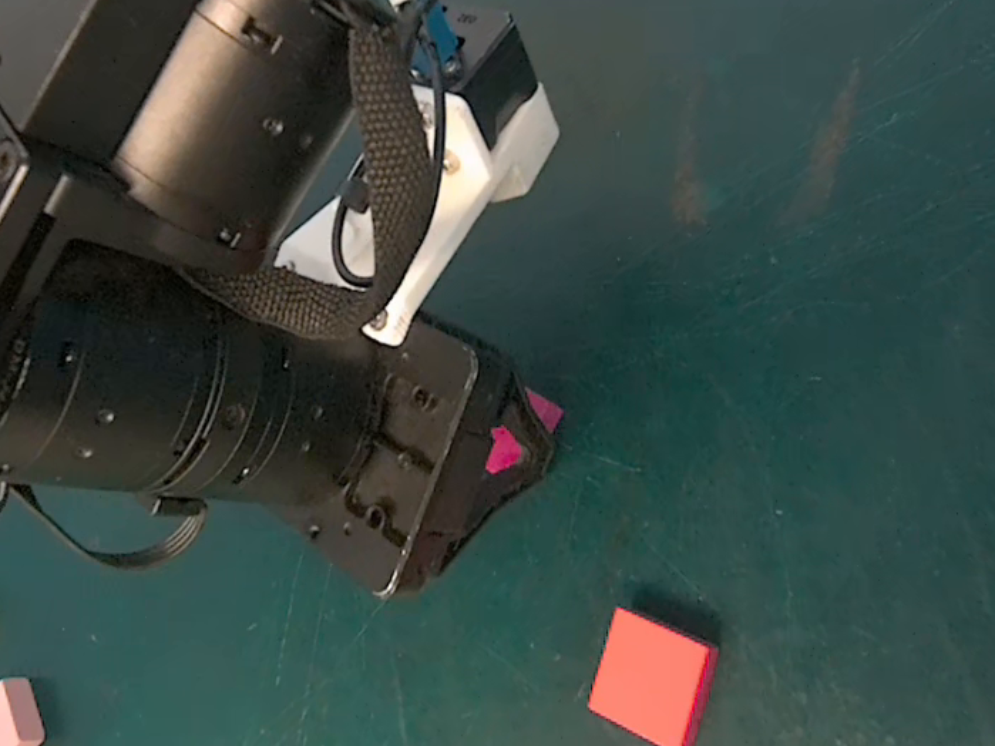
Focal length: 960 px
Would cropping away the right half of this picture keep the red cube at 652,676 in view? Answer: no
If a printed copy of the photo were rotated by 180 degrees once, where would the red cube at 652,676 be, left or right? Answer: left
